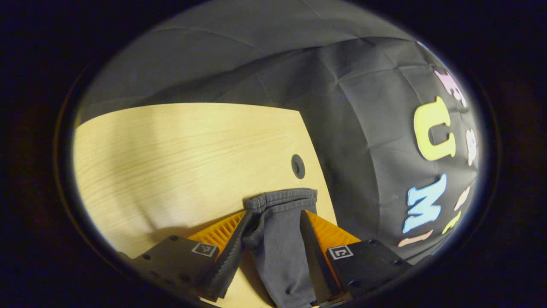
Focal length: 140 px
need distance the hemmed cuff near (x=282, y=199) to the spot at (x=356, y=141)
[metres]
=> 0.510 metres.
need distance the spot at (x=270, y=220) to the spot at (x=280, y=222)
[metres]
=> 0.019 metres.
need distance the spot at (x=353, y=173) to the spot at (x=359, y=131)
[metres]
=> 0.216 metres.
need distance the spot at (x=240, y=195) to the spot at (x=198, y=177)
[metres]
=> 0.053 metres.
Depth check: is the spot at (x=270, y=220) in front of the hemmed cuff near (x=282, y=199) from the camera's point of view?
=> Yep.
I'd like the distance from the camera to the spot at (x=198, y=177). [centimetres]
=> 11.4 centimetres.
